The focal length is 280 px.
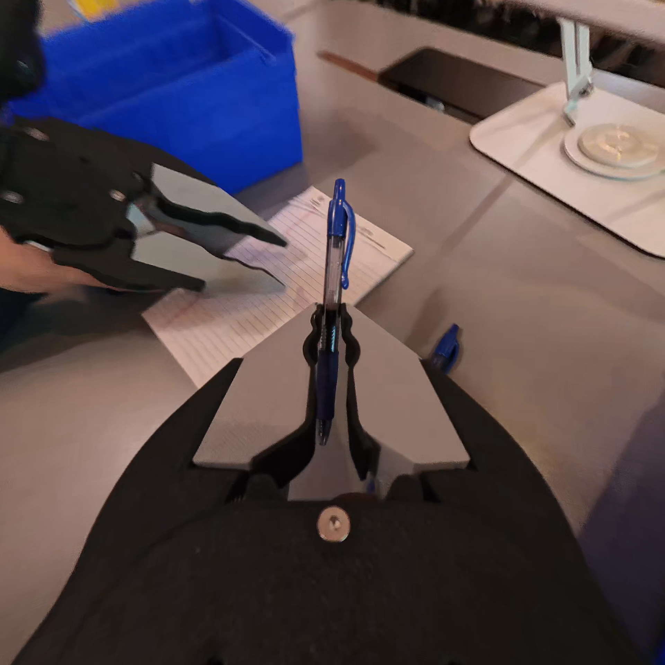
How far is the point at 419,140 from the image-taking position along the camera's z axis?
0.31m

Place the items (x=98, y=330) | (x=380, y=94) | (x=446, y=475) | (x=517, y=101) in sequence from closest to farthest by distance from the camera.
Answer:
(x=446, y=475) < (x=98, y=330) < (x=517, y=101) < (x=380, y=94)

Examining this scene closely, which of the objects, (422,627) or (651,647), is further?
(651,647)

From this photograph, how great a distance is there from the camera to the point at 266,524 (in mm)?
50

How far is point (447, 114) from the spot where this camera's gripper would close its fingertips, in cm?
32.9

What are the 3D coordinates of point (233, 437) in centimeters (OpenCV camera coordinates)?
(-2.4, 2.6, 6.9)

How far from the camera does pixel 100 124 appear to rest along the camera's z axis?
0.649 ft

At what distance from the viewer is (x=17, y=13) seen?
0.09 m

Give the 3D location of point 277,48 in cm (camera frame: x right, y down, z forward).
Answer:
(-4.9, -25.3, 24.9)

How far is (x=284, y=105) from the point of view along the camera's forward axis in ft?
0.85

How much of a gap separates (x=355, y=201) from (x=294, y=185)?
2.83 inches

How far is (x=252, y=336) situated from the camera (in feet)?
0.74

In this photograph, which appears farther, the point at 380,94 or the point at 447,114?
the point at 380,94

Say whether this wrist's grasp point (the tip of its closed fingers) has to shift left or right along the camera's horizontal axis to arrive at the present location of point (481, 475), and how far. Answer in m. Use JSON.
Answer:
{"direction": "right", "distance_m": 0.033}

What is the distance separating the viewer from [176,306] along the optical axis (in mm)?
246

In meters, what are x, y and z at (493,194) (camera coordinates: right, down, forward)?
(0.152, -0.131, 0.265)

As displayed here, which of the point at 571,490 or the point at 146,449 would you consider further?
the point at 571,490

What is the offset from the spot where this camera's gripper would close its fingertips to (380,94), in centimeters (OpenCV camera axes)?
(6.2, -29.3, 20.8)

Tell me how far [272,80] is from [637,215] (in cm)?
32.6

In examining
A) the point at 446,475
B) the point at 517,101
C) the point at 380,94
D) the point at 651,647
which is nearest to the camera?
the point at 446,475

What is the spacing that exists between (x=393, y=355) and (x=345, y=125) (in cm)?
35.5

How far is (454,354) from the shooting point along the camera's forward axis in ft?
0.64

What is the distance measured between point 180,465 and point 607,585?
211 millimetres

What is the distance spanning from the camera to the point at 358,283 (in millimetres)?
236

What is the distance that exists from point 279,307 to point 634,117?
1.325ft

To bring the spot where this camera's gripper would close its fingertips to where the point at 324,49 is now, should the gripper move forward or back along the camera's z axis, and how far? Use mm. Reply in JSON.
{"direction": "forward", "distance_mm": 280}

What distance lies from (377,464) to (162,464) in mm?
50
